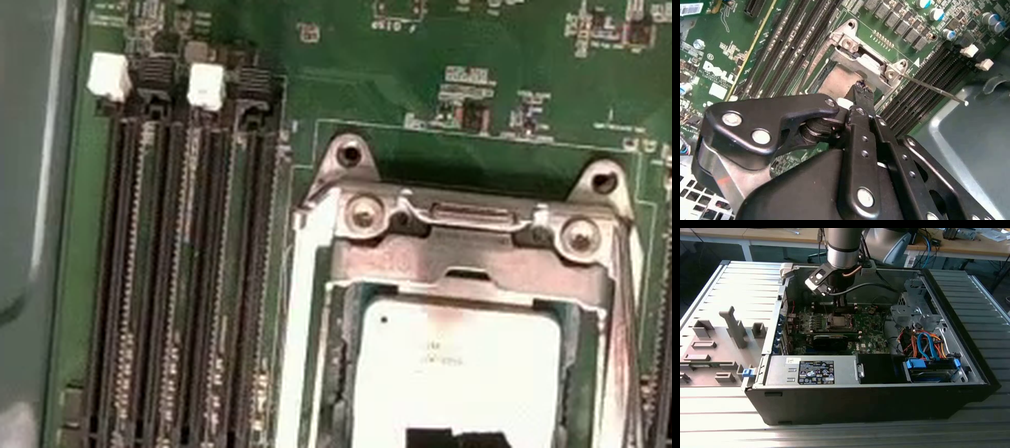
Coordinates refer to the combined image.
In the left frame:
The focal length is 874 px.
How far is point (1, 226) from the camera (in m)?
0.172
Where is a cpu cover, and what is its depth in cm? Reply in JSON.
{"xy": [461, 243], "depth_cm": 18.5}
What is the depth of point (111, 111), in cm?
18.1
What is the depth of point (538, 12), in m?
0.191
